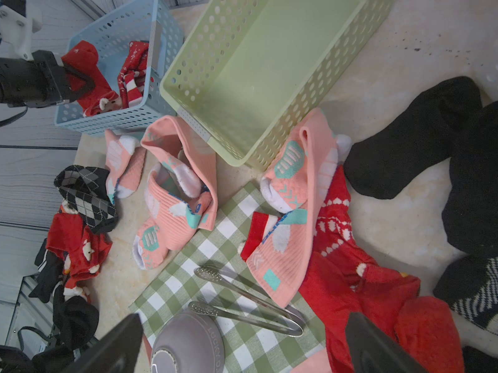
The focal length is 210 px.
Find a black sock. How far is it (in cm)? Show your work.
Location: (387, 159)
Edge pixels: (399, 116), (435, 163)
Size in the image = √((435 - 399)² + (163 - 116)²) = 59 px
True size ≈ 6.5 cm
Depth = focal length · true size / size in the image = 210 · 6.5 / 59 = 23.1 cm
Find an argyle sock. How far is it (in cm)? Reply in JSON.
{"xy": [476, 360], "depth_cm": 20.4}
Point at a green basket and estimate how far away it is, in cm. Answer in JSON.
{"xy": [265, 55], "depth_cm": 34.8}
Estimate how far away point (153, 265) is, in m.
0.391
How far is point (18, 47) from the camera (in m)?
0.301
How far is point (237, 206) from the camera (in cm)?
31.9
